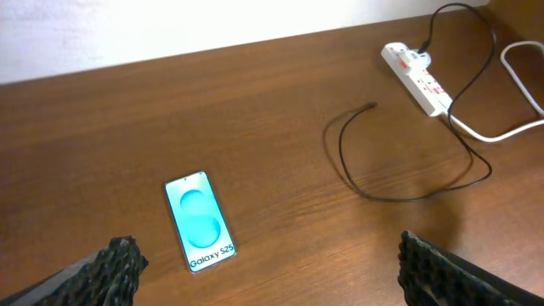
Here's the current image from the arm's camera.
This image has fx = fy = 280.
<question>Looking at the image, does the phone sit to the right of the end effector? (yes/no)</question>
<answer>no</answer>
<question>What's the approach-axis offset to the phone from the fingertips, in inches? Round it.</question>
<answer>10</answer>
